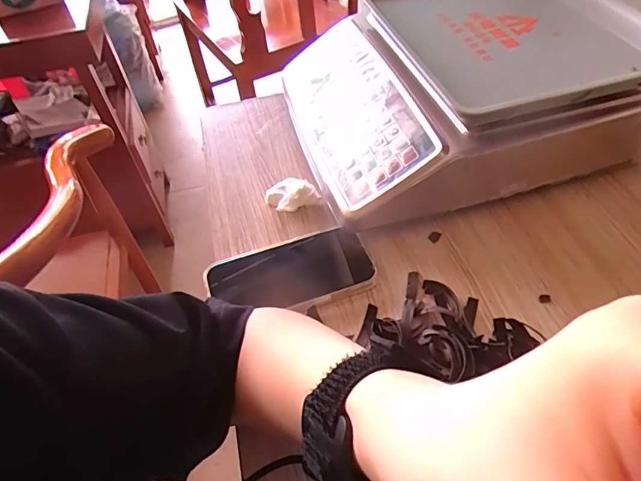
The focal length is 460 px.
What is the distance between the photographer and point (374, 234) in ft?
1.44

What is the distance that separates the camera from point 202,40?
1.55 meters

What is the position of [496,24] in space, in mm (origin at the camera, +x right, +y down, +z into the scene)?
(190, -232, 491)

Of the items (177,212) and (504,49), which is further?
(177,212)

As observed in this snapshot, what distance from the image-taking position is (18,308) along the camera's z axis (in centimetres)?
20.2

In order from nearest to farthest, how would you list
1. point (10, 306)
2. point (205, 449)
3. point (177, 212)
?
point (10, 306), point (205, 449), point (177, 212)

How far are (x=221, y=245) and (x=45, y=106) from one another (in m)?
1.09

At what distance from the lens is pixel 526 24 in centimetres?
48.5

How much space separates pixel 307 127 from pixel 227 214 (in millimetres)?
216

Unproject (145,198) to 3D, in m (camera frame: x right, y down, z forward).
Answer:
(-0.490, -0.118, 1.273)

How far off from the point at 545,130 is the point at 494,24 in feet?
0.51

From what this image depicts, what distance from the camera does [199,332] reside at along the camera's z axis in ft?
0.86

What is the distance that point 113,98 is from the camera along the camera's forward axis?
128.5 cm

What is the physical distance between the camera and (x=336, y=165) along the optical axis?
26.63 inches

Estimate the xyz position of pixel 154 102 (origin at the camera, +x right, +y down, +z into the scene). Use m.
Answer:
(-0.685, -0.569, 1.880)

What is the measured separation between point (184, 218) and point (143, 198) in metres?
0.34

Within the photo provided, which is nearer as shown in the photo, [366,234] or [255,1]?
[366,234]

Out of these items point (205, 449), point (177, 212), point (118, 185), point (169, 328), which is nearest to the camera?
point (169, 328)

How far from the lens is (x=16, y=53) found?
2.938ft

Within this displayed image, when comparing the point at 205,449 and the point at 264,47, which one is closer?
the point at 205,449

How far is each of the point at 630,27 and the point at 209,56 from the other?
1.44m

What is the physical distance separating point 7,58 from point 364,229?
0.88 meters

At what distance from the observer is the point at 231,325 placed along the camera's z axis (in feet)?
0.92
